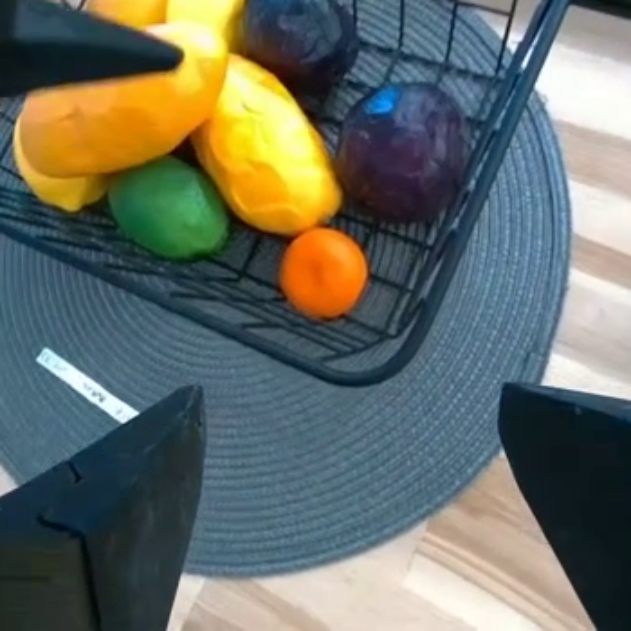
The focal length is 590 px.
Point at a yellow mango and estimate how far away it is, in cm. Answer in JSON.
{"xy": [260, 146], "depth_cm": 28.3}
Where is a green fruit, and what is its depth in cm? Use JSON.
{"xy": [168, 208], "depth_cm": 29.6}
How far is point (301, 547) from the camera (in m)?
0.29
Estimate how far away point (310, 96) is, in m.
0.34
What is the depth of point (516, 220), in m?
0.31
